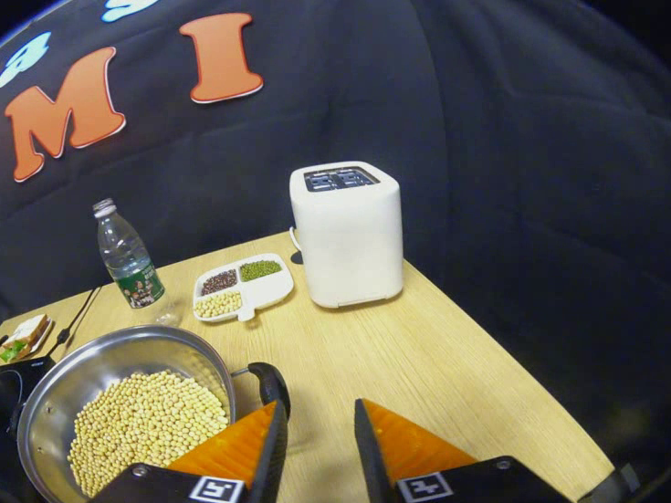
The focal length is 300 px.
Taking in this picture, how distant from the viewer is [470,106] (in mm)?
536

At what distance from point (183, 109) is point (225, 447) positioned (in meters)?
0.622

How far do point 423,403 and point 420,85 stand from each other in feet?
2.322

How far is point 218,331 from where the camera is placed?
31.7 cm

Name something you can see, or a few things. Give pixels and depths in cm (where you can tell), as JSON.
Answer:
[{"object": "white toaster", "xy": [347, 232], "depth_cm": 28.0}, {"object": "clear plastic water bottle", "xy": [130, 264]}, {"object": "round stainless-steel pot", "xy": [132, 398], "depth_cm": 20.5}, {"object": "light wooden desk", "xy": [424, 371], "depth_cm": 23.1}]

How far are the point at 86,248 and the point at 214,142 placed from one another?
397mm

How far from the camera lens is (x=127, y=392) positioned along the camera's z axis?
0.693 ft

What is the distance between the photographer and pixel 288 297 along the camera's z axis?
1.210 feet

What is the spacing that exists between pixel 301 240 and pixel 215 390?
0.613 ft

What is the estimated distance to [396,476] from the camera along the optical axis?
0.066 meters

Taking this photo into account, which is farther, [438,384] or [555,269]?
[555,269]

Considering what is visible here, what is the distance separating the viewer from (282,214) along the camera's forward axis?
2.079 feet

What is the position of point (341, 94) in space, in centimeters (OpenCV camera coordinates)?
(2.0, -38.8, 54.1)

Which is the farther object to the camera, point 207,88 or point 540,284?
point 540,284

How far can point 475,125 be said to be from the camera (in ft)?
1.809

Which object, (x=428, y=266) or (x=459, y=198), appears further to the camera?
(x=428, y=266)

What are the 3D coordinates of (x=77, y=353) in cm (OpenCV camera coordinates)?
(-29.6, 12.4, 21.0)

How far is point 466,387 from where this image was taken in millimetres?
204
